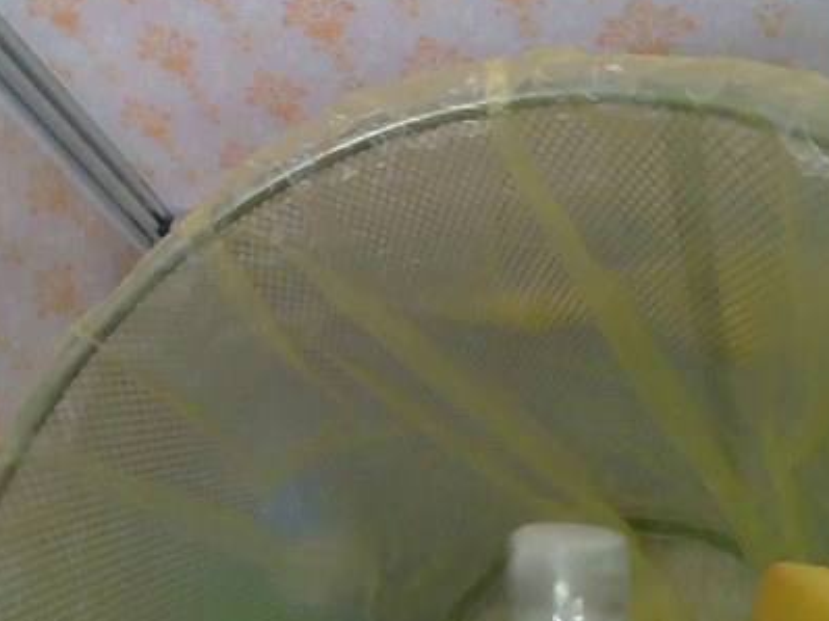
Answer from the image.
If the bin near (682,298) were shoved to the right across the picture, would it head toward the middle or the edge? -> the edge
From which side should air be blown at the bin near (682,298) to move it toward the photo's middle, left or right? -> right
